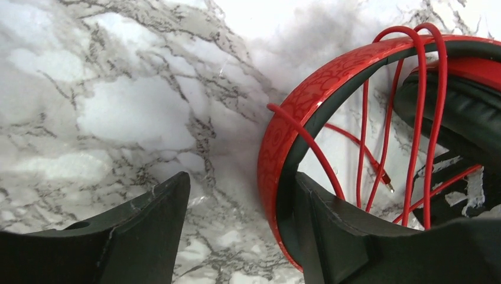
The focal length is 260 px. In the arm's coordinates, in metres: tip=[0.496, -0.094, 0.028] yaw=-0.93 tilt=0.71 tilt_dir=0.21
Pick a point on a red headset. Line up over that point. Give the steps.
Red headset: pixel (465, 120)
Going straight down, the gripper lands at: (233, 169)
Error right in the picture ≈ 0.106 m
Error up in the picture ≈ 0.035 m
Picture right, in the arm's axes = (cos(yaw), sin(yaw)) = (cos(-0.93), sin(-0.93)) = (0.598, -0.802)
Picture up, in the arm's axes = (-sin(yaw), cos(yaw)) = (0.802, 0.598)
Move = error right * picture right + error up * picture up = 0.106 * (0.598, -0.802) + 0.035 * (0.802, 0.598) = (0.091, -0.064) m
New position = tip + move = (0.496, -0.094) + (0.091, -0.064) = (0.587, -0.158) m
Length of the move = sqrt(0.091^2 + (-0.064)^2) = 0.111 m
Lined up before the move (within 0.02 m)? 0.111 >= 0.02, so no
